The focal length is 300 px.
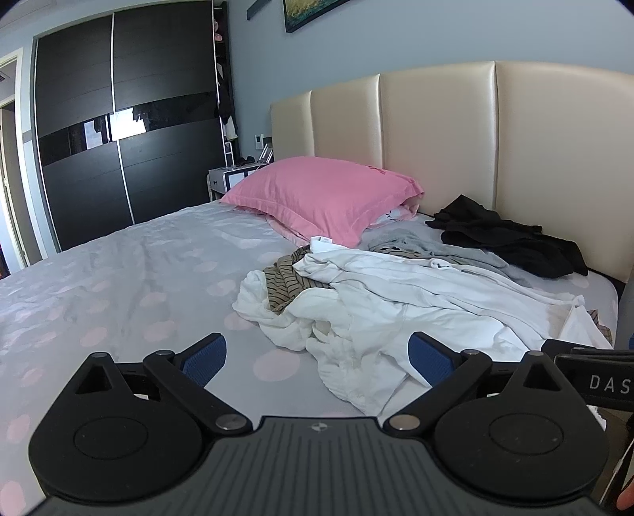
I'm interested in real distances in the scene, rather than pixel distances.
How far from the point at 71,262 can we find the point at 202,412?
136.6cm

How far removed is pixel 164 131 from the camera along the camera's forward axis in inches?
79.94

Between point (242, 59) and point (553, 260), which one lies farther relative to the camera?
point (242, 59)

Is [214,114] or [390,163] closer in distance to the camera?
[390,163]

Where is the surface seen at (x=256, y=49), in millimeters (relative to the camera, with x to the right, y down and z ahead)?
(-465, -1613, 1747)

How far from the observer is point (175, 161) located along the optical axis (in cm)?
217.2

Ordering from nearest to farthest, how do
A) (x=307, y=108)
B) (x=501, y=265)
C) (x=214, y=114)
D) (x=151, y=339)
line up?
(x=151, y=339) → (x=501, y=265) → (x=307, y=108) → (x=214, y=114)

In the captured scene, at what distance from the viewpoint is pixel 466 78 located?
2.227 feet

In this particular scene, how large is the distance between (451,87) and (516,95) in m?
0.224

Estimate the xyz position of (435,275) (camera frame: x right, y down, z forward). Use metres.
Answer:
(0.194, 0.017, 0.467)

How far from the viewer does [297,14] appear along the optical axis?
49.23 inches

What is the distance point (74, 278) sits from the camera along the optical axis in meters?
0.787

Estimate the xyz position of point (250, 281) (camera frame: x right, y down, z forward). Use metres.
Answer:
(-0.134, 0.032, 0.566)

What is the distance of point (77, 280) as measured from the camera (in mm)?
770

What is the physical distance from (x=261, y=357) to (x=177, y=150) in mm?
2316

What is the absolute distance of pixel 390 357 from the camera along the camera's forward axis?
0.325 metres

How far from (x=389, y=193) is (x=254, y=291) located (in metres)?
0.587

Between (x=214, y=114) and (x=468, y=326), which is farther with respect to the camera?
(x=214, y=114)

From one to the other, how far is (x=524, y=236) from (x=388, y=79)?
72.8 centimetres

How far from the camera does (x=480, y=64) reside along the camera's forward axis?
62.9 cm

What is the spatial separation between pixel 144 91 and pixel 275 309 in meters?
2.388

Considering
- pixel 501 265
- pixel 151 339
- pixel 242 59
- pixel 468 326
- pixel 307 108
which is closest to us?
pixel 468 326

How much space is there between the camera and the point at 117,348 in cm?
46.2
